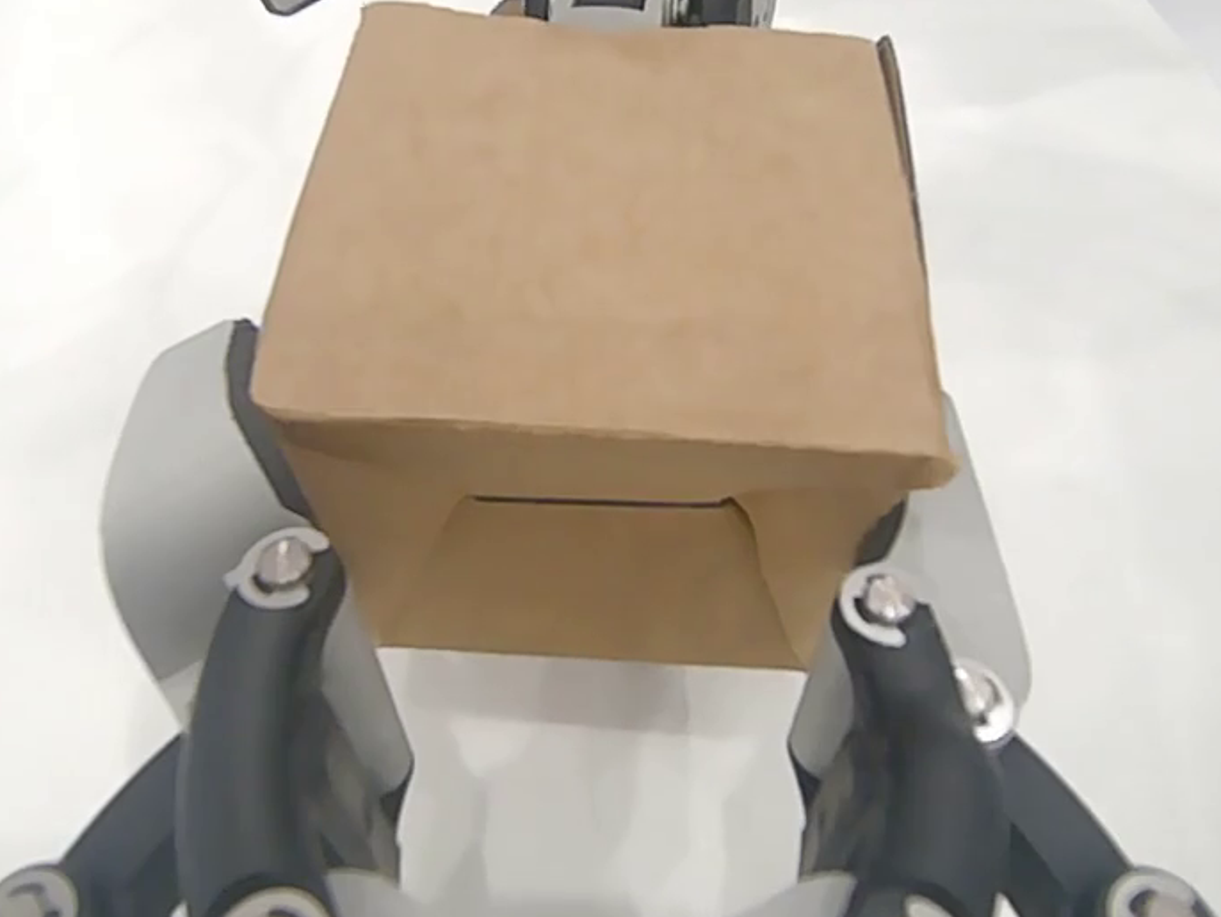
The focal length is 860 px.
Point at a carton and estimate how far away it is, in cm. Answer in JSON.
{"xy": [597, 278], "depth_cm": 10.3}
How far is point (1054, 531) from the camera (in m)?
0.229
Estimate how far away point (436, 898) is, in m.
0.162
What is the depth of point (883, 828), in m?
0.070
